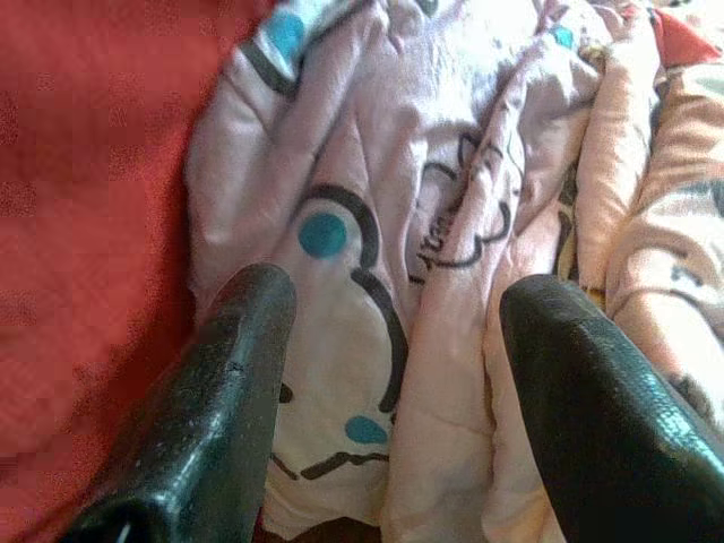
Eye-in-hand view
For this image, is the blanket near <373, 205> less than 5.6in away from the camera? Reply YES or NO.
NO.
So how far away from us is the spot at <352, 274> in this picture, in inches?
Approximately 9.6in.
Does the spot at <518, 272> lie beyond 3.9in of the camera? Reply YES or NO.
YES.
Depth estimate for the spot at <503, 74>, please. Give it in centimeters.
Approximately 28.2cm.
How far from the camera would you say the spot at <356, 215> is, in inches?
Approximately 9.5in.
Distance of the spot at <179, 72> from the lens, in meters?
Approximately 0.178m.
